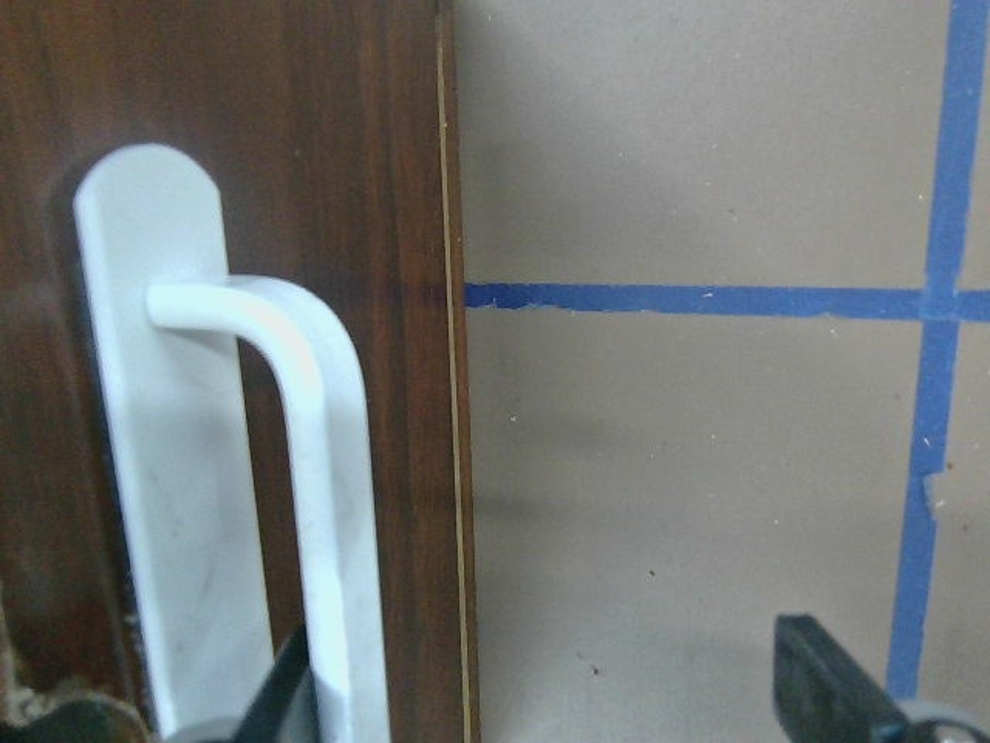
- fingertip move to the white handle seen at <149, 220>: 2.7 in left, 3.4 in up and 1.5 in back.
